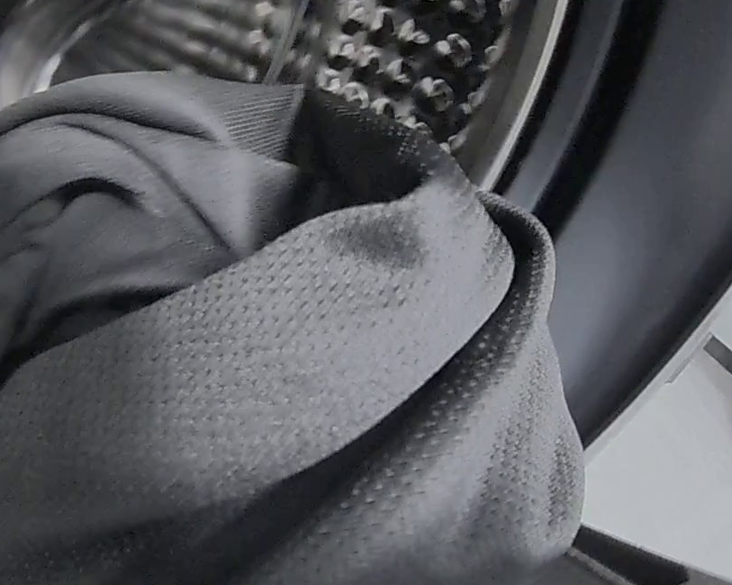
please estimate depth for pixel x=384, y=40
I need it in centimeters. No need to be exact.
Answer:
Its depth is about 29 centimeters.
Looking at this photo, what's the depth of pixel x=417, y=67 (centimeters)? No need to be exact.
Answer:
It's 28 centimeters away.
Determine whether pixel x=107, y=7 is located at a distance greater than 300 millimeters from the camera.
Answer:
no
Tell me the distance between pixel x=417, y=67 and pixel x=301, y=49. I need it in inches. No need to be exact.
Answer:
Roughly 4 inches.
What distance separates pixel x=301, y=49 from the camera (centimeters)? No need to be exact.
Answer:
I'd say 32 centimeters.
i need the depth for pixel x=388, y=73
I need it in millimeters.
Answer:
Approximately 292 millimeters.
